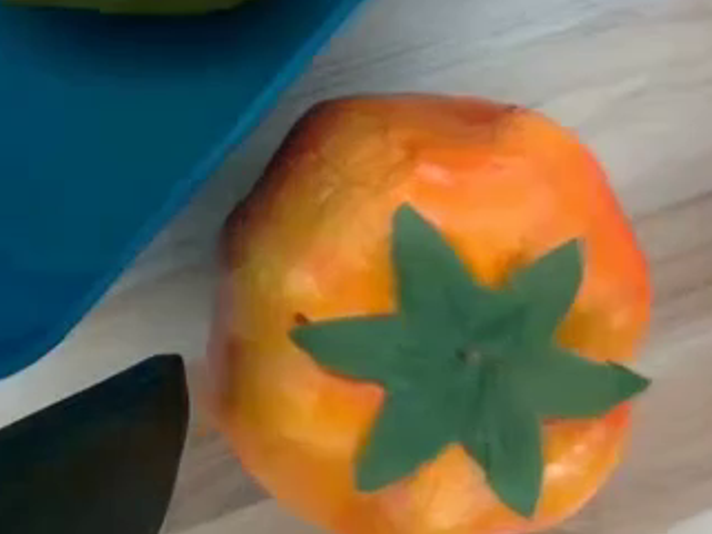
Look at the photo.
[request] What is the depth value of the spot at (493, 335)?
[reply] 0.102 m
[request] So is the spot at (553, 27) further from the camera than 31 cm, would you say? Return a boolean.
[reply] false
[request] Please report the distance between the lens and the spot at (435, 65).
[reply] 0.163 m
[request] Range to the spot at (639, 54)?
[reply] 0.169 m
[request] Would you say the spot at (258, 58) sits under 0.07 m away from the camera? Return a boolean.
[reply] false
